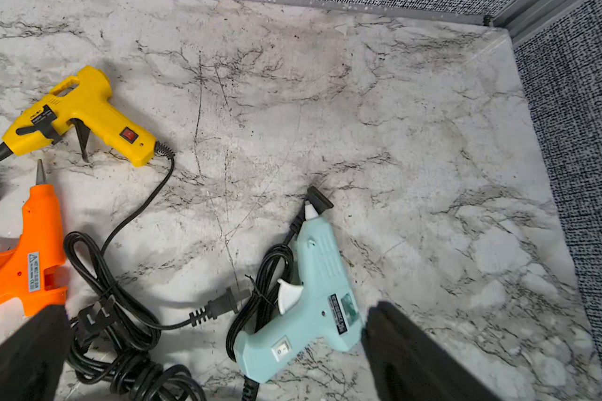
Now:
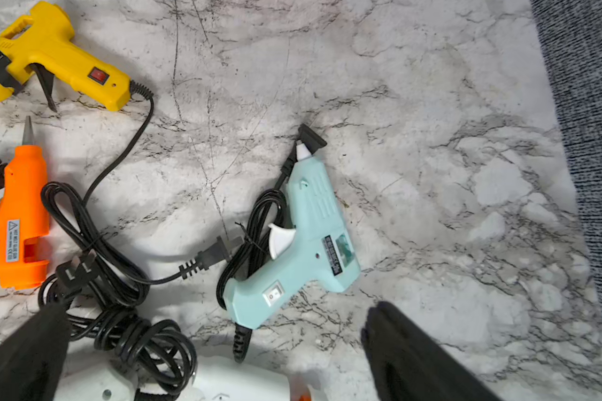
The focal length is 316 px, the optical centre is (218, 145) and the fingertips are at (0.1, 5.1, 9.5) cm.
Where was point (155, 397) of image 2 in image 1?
out of view
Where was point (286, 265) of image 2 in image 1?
[294, 321]
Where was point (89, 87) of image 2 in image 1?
[120, 144]
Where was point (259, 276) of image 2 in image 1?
[268, 330]
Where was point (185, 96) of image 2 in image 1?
[205, 153]
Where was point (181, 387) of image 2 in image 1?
out of view
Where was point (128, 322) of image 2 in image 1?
[142, 367]
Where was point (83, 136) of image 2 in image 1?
[112, 185]
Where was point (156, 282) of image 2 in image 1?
[167, 327]
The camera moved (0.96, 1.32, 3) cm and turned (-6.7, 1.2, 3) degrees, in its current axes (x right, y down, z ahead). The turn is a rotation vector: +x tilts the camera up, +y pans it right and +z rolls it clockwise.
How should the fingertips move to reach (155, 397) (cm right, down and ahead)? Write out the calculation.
Same point in image 1: out of view, so can't triangulate
Estimated depth ≈ 22.9 cm
Right of the camera ≈ -4.6 cm
Down from the camera ≈ 17.0 cm
From the fingertips = (right, down, depth) - fingertips = (-4.6, 17.0, 22.9) - (0.1, 5.1, 9.5) = (-4.7, 11.9, 13.4) cm
Would closing now pinch that exact spot? no
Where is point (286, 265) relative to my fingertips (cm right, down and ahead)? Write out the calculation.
Same point in image 1: (294, 321)
Lens distortion: small
With the camera's turn undone = (294, 321) rotated by (6.7, -1.2, -3) degrees = (291, 271)
Shift in y = 271 - 265 = 6 px, too small to triangulate
Estimated depth ≈ 23.8 cm
Right of the camera ≈ 5.2 cm
Down from the camera ≈ 8.4 cm
From the fingertips = (right, down, depth) - fingertips = (5.2, 8.4, 23.8) - (0.1, 5.1, 9.5) = (5.1, 3.3, 14.3) cm
Would closing now pinch that exact spot? no
